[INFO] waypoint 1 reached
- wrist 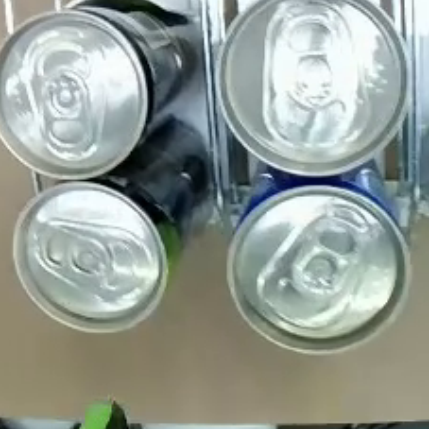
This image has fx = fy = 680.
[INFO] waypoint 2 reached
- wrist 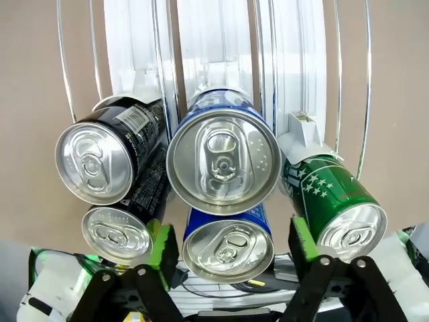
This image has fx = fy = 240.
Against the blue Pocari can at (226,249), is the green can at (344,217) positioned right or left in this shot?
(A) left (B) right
(B) right

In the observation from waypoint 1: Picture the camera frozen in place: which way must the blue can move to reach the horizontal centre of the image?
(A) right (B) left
(B) left

